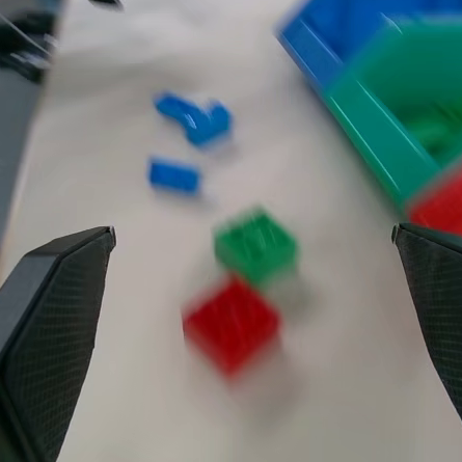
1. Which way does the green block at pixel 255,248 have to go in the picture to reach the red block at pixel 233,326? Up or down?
down
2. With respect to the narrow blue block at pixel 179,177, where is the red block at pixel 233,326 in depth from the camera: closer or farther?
closer
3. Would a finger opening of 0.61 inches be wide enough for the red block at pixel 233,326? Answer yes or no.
no
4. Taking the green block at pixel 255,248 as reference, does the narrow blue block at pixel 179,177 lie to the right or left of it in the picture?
left
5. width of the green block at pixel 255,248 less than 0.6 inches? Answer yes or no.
no
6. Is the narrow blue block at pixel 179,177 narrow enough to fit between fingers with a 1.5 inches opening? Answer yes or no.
yes
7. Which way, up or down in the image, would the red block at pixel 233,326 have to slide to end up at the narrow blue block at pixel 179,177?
up
